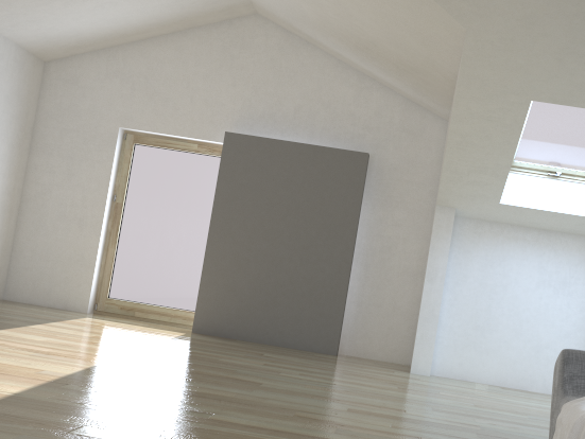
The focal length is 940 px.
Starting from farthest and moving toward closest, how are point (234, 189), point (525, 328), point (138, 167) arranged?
point (138, 167) → point (234, 189) → point (525, 328)

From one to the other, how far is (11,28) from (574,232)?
6.10 m

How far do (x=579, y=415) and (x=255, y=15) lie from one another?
9005 millimetres

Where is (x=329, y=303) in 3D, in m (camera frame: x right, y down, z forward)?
(0.41, 0.92, 10.22)

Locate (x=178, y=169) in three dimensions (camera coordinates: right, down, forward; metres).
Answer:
(-1.31, -0.58, 11.10)

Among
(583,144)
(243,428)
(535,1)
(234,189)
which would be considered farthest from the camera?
(234,189)

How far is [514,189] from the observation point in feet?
30.1

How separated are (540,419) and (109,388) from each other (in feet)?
11.1

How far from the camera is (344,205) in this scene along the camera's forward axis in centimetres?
1029

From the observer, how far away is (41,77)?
11.2m

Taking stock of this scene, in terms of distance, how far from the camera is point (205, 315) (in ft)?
34.1

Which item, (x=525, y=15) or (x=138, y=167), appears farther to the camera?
(x=138, y=167)

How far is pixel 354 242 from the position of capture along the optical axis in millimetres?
10248

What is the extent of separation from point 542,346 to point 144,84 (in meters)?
5.33

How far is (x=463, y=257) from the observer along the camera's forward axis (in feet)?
31.4

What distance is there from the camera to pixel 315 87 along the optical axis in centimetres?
1076

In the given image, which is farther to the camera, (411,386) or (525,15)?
(411,386)

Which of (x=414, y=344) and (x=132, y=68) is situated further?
(x=132, y=68)

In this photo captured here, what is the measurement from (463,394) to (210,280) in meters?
3.49

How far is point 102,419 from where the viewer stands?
14.4 feet

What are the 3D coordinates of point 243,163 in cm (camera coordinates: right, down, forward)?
(-53, -61, 1047)

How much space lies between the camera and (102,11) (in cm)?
993

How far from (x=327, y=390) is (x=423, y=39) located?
3.05m
